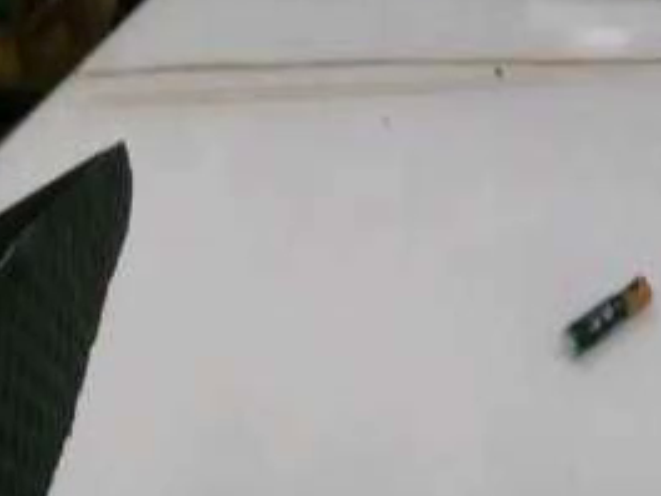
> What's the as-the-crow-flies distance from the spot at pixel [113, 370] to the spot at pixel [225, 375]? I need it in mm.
56 mm.
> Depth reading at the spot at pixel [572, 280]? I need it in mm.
366 mm.
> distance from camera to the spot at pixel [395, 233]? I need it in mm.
412 mm.
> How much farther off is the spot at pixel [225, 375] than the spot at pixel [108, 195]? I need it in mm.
258 mm.
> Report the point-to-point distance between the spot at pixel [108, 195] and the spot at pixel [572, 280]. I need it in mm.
290 mm.
